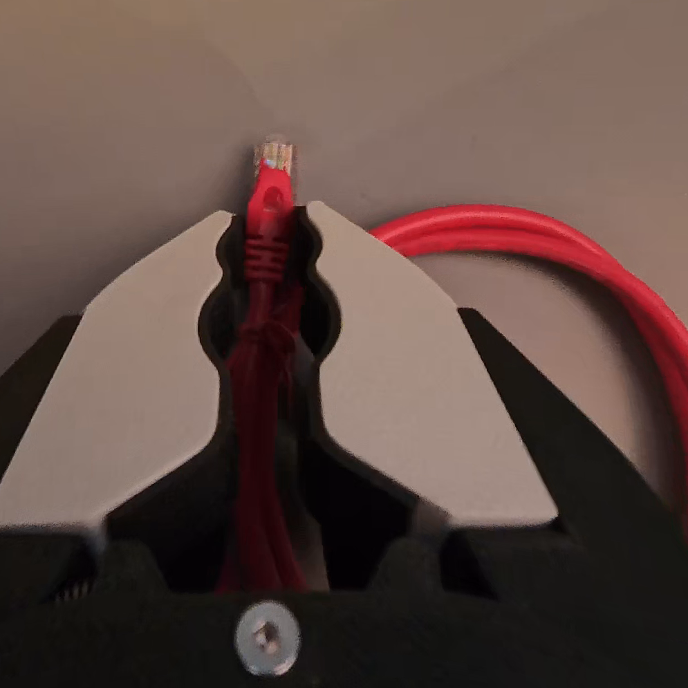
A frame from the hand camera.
> distance camera point (x=307, y=187)
(in millimeters)
146 millimetres
> How far off is point (x=500, y=516) from whoever took this picture in millimeters?
72 millimetres
> For point (x=563, y=576) and point (x=285, y=161), whose distance to the camera is larger?
point (x=285, y=161)
> What distance separates point (x=435, y=184) from the camera in millimeters?
151 millimetres
